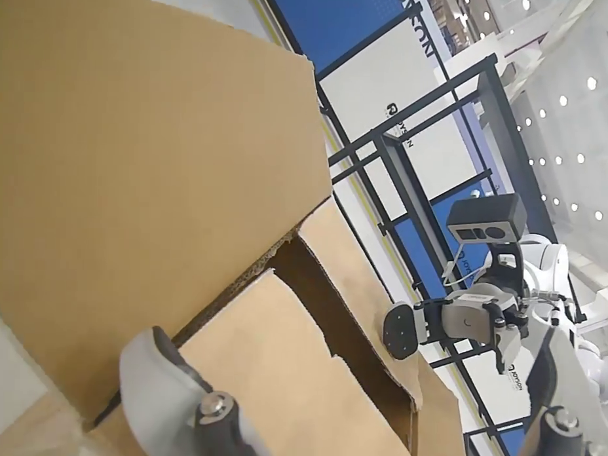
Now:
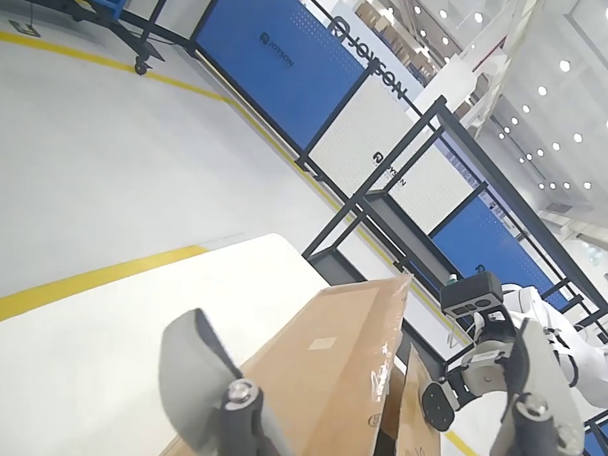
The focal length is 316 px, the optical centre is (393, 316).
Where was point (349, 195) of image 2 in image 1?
[352, 139]
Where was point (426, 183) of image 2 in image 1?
[432, 152]
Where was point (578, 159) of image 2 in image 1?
[574, 179]
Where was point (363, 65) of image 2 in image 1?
[404, 6]
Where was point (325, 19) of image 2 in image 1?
out of view
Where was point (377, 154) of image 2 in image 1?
[391, 106]
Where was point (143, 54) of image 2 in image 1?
out of view
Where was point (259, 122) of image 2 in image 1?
[273, 29]
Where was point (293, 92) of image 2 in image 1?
[320, 9]
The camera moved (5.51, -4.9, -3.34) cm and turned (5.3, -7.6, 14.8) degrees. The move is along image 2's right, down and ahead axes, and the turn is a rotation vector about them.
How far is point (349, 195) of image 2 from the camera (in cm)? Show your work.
Same point in image 1: (352, 139)
Lens distortion: small
With the camera's turn undone = (352, 139) rotated by (-5.3, 7.6, -14.8) degrees = (357, 188)
Parallax in x = 357 - 349 = 8 px, too small to triangulate
Depth ≈ 300.0 cm
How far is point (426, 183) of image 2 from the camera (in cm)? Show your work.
Same point in image 1: (432, 152)
Lens distortion: small
With the camera's turn undone = (432, 152) rotated by (-5.3, 7.6, -14.8) degrees = (434, 175)
Parallax in x = 434 - 426 = 8 px, too small to triangulate
Depth ≈ 279.3 cm
